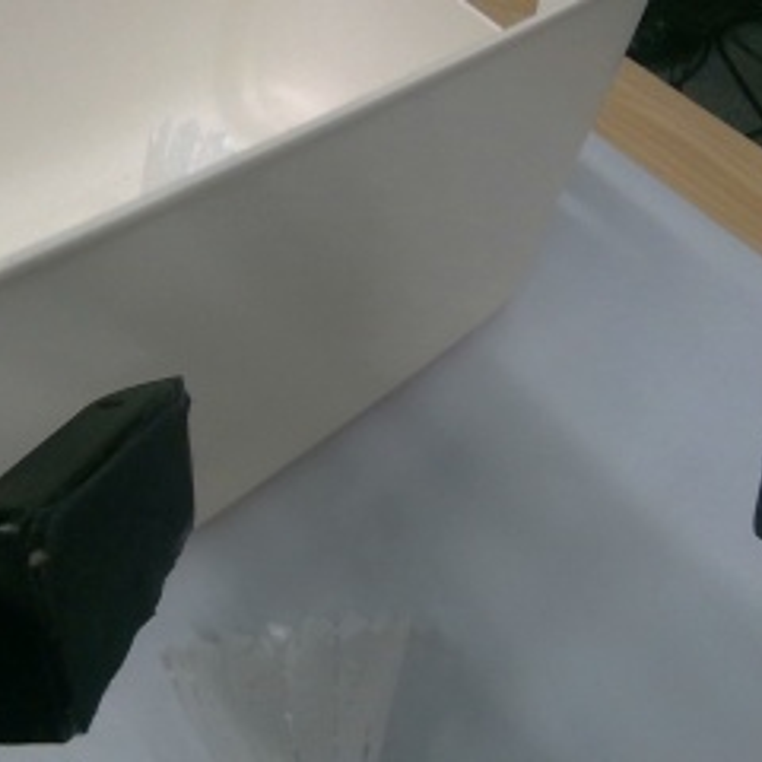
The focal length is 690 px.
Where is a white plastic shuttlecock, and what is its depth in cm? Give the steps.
Position in the image: (188, 144)
Edge pixels: (143, 164), (217, 127)
Span in pixels = √((217 - 143)² + (164 - 127)²) = 83 px
True span ≈ 3.8 cm
Depth = focal length · true span / span in pixels = 690 · 3.8 / 83 = 31.6 cm
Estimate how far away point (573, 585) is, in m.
0.226
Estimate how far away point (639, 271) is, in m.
0.300
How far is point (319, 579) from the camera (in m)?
0.217
